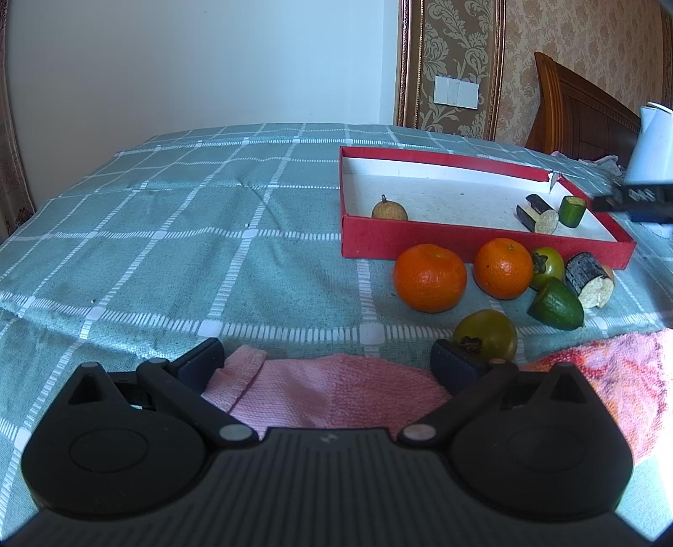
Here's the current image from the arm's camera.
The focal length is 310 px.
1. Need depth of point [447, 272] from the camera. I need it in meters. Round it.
I'd estimate 0.17 m.
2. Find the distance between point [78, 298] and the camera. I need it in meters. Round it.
Around 0.18 m.
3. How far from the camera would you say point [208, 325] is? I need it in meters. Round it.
The depth is 0.17 m.
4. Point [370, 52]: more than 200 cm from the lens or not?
No
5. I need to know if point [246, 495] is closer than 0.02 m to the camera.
No
